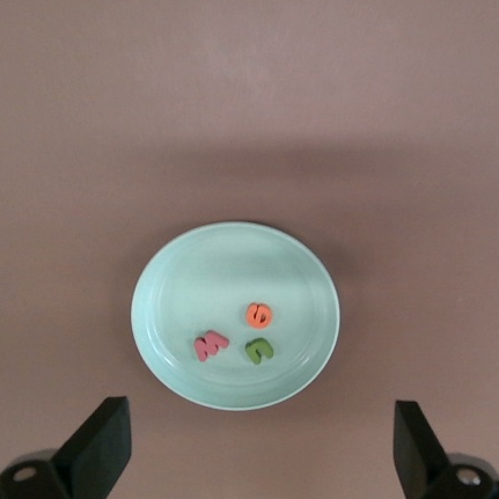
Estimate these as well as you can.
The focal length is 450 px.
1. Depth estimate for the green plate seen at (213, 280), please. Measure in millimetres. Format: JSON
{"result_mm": 438}
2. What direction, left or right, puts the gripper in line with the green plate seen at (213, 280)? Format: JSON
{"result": "left"}
